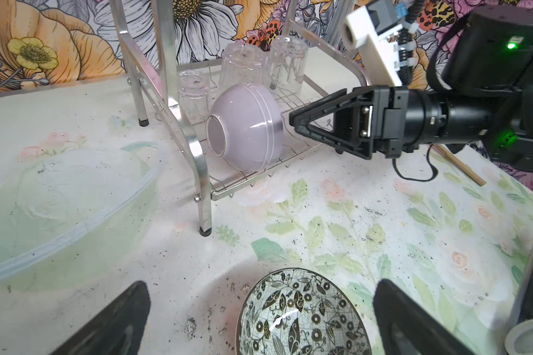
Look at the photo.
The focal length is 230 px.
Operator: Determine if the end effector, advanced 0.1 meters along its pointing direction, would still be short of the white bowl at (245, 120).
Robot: Yes.
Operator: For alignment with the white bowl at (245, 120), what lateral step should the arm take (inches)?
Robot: It's 0.7 inches to the left.
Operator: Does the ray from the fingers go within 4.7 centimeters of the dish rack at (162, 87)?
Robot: No.
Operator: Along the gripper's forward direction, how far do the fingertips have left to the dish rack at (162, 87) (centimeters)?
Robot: 16.7 centimeters along the approach axis.
